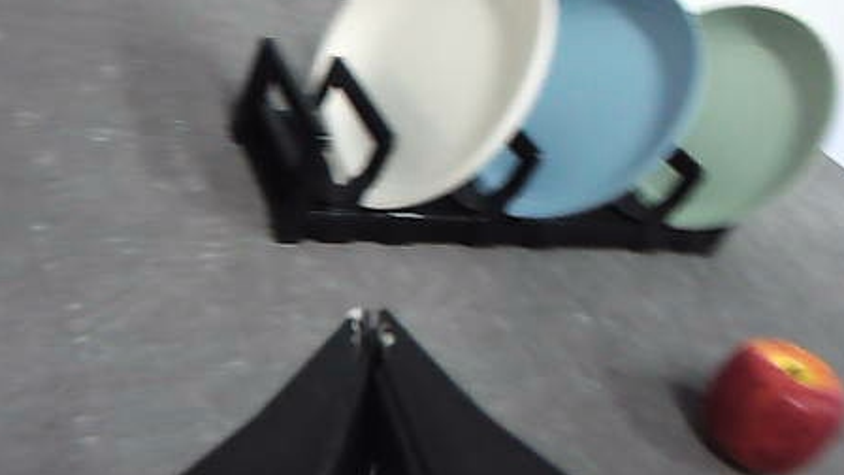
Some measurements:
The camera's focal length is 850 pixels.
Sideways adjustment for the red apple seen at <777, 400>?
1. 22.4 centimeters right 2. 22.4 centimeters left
1
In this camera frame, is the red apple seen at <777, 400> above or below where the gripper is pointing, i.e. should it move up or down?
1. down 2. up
1
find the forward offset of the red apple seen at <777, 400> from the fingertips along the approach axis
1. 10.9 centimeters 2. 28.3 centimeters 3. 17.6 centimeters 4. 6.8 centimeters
2
